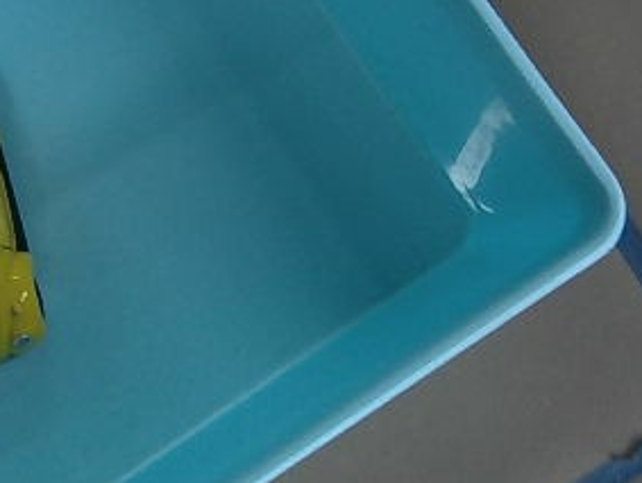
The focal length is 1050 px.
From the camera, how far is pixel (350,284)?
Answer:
about 36.2cm
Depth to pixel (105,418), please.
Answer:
about 35.1cm
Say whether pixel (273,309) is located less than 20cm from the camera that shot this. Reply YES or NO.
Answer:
NO
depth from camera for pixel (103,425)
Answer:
about 35.1cm
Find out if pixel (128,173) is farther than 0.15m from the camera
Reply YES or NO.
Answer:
YES
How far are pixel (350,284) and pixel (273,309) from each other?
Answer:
about 2.8cm
